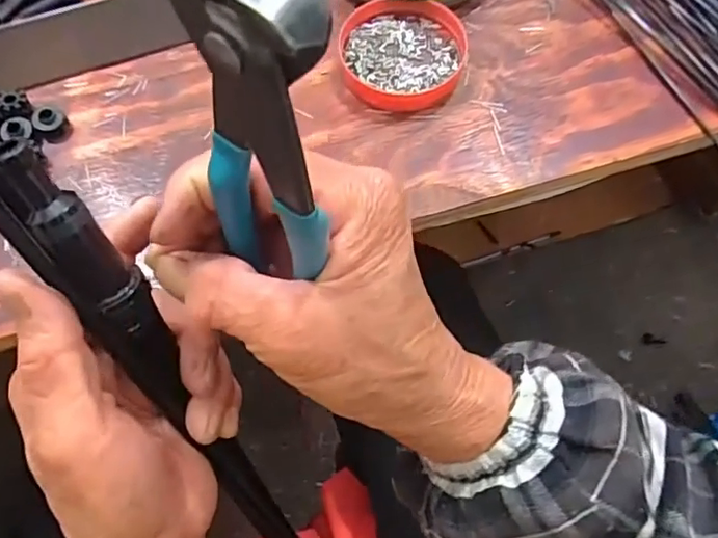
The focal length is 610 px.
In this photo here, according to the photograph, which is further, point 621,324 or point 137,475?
point 621,324

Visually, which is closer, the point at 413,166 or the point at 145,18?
the point at 413,166

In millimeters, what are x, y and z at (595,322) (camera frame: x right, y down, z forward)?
(448, 101, 1159)

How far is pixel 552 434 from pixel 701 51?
0.316 m

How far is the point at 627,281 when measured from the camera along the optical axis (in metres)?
1.199

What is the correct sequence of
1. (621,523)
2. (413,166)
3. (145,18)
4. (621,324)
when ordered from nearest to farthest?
(621,523) → (413,166) → (145,18) → (621,324)

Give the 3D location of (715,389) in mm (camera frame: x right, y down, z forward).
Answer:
(635, 216, 1093)

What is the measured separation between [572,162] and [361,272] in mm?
235

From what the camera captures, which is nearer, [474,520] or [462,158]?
[474,520]

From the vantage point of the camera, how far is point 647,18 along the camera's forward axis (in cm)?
41.8

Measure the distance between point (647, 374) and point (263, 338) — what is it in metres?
1.098

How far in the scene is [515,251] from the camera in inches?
46.91

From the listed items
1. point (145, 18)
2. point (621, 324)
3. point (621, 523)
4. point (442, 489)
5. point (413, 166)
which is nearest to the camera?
point (621, 523)

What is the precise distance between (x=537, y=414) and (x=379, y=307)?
7.8 centimetres

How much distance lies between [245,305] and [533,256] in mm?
1079

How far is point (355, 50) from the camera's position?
1.305 ft

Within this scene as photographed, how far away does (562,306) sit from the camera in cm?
117.0

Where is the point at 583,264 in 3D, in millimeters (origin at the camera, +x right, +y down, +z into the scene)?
(442, -9, 1210)

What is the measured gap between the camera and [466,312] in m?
0.524

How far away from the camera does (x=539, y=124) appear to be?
0.385 meters

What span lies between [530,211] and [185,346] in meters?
1.047

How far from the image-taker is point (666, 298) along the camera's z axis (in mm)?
1162

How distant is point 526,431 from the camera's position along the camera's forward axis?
219 millimetres
